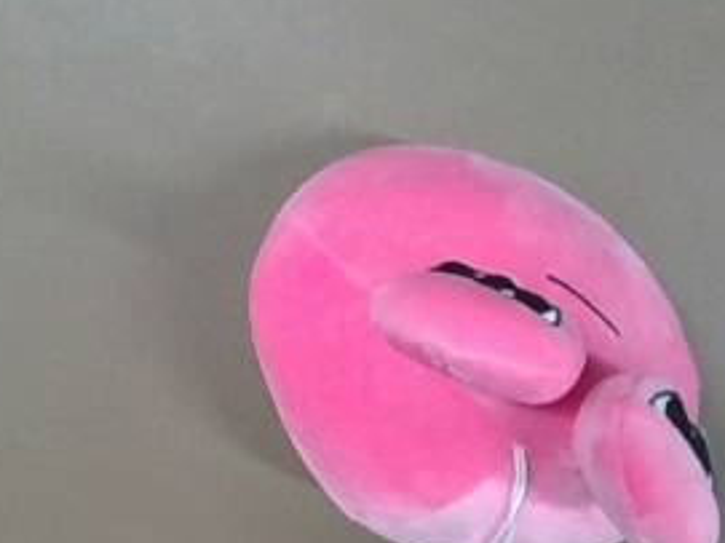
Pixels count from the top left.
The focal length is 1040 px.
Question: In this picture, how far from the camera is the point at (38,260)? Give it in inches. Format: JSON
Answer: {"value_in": 18.4}

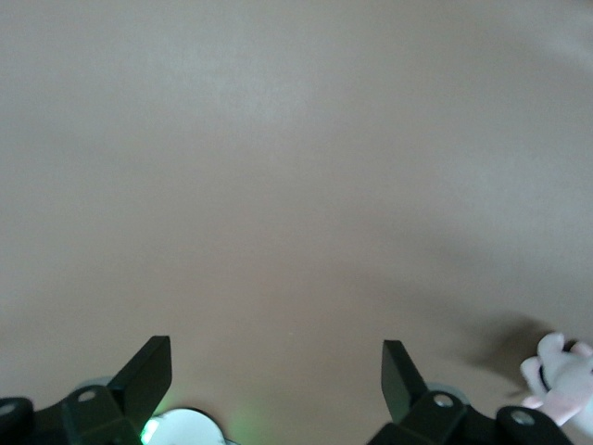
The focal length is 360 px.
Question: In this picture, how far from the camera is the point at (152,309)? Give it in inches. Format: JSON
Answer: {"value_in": 26.4}

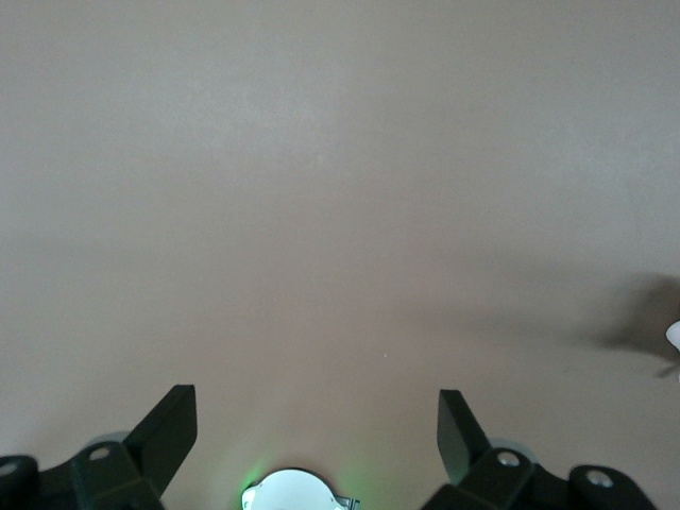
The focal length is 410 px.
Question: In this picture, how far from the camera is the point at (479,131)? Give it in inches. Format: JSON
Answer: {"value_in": 21.8}

